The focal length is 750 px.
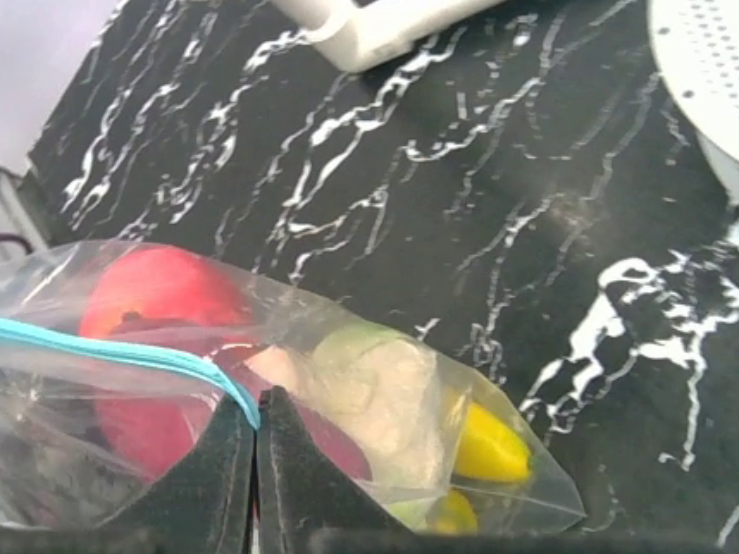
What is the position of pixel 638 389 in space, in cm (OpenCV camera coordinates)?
(10.9, 4.7, 32.2)

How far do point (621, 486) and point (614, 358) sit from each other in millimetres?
53

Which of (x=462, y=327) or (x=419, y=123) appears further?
(x=419, y=123)

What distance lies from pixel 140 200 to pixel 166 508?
524 millimetres

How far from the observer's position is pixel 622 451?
0.317 metres

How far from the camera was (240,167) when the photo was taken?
1.690 feet

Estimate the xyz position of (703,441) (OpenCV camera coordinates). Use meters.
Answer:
(0.126, 0.063, 0.303)

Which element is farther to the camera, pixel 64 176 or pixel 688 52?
pixel 64 176

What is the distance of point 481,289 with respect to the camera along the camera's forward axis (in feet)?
1.240

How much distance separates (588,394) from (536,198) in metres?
0.101

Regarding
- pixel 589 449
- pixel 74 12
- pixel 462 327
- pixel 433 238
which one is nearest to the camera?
pixel 589 449

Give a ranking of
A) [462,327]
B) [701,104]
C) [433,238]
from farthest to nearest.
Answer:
[433,238]
[462,327]
[701,104]

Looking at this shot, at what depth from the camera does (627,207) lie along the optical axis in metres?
0.351

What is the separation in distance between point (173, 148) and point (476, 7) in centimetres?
26.2

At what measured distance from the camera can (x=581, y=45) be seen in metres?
0.393

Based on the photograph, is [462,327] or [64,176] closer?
[462,327]

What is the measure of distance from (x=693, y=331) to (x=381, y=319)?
5.93 inches

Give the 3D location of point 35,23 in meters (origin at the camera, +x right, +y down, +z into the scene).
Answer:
(-0.326, -0.249, 0.698)

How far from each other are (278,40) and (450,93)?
0.548ft

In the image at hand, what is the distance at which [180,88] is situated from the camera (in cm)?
59.1

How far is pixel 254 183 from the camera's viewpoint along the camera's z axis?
50.2 centimetres

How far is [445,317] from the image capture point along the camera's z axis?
15.13 inches

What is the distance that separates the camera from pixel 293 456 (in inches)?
4.01
